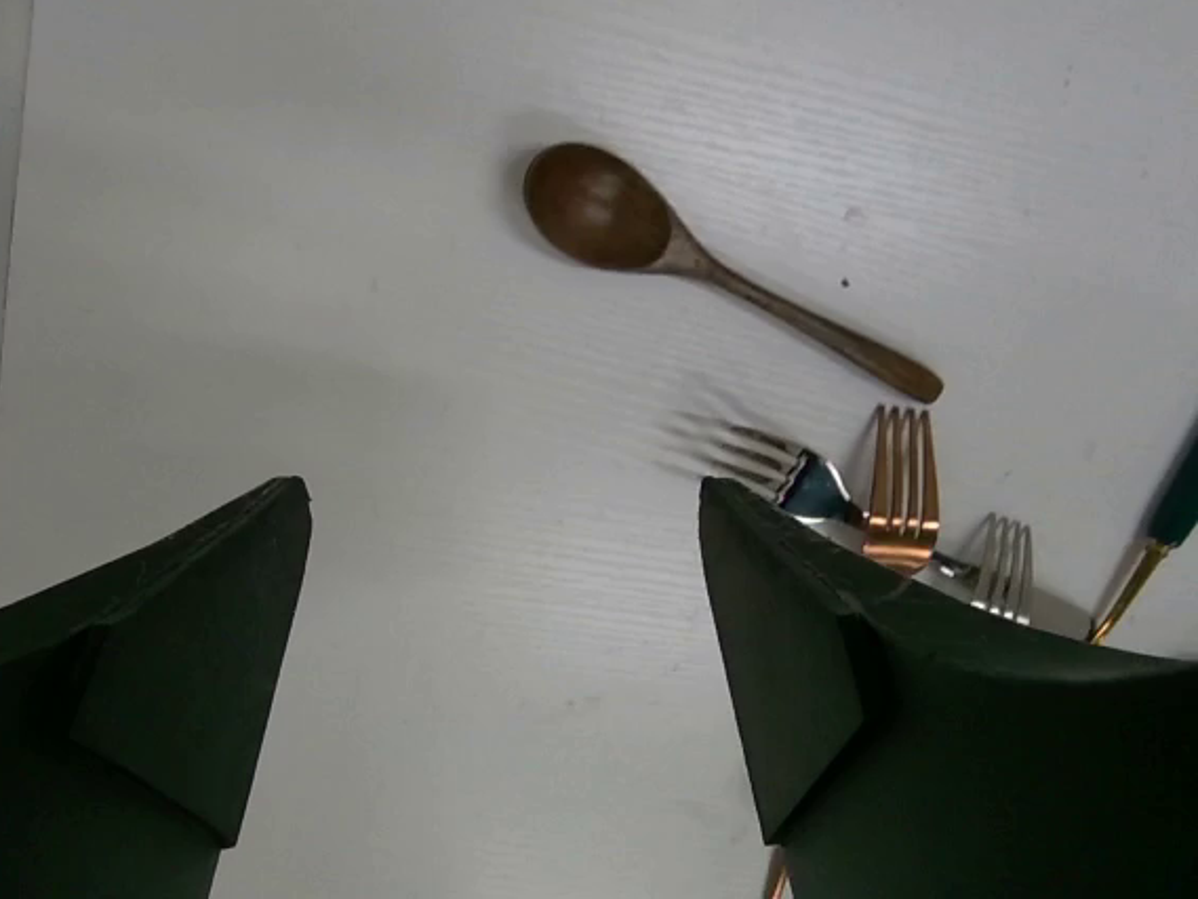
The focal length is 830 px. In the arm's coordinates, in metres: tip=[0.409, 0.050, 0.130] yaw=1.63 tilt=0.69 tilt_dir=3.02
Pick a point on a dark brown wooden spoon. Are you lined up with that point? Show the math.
Dark brown wooden spoon: pixel (592, 205)
Spot straight below the gripper: (460, 380)
Error right in the picture ≈ 0.037 m
Error up in the picture ≈ 0.053 m
Picture right, in the arm's axes = (cos(yaw), sin(yaw)) = (cos(1.63), sin(1.63)) = (-0.059, 0.998)
Picture up, in the arm's axes = (-sin(yaw), cos(yaw)) = (-0.998, -0.059)
Move = error right * picture right + error up * picture up = 0.037 * (-0.059, 0.998) + 0.053 * (-0.998, -0.059) = (-0.055, 0.034) m
Target = tip + move = (0.409, 0.050) + (-0.055, 0.034) = (0.354, 0.084) m
Distance to move = sqrt((-0.055)^2 + 0.034^2) = 0.065 m
Lined up (within 0.02 m)? 0.065 >= 0.02, so no
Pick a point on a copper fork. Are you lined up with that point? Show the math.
Copper fork: pixel (906, 493)
Spot straight below the gripper: (460, 380)
Error right in the picture ≈ 0.153 m
Error up in the picture ≈ -0.044 m
Picture right, in the arm's axes = (cos(yaw), sin(yaw)) = (cos(1.63), sin(1.63)) = (-0.059, 0.998)
Picture up, in the arm's axes = (-sin(yaw), cos(yaw)) = (-0.998, -0.059)
Move = error right * picture right + error up * picture up = 0.153 * (-0.059, 0.998) + (-0.044) * (-0.998, -0.059) = (0.035, 0.155) m
Target = tip + move = (0.409, 0.050) + (0.035, 0.155) = (0.444, 0.205) m
Distance to move = sqrt(0.035^2 + 0.155^2) = 0.159 m
Lined up (within 0.02 m)? 0.159 >= 0.02, so no
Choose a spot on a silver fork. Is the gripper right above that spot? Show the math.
Silver fork: pixel (1003, 592)
Spot straight below the gripper: (460, 380)
Error right in the picture ≈ 0.199 m
Error up in the picture ≈ -0.088 m
Picture right, in the arm's axes = (cos(yaw), sin(yaw)) = (cos(1.63), sin(1.63)) = (-0.059, 0.998)
Picture up, in the arm's axes = (-sin(yaw), cos(yaw)) = (-0.998, -0.059)
Move = error right * picture right + error up * picture up = 0.199 * (-0.059, 0.998) + (-0.088) * (-0.998, -0.059) = (0.076, 0.204) m
Target = tip + move = (0.409, 0.050) + (0.076, 0.204) = (0.485, 0.254) m
Distance to move = sqrt(0.076^2 + 0.204^2) = 0.218 m
Lined up (within 0.02 m)? 0.218 >= 0.02, so no
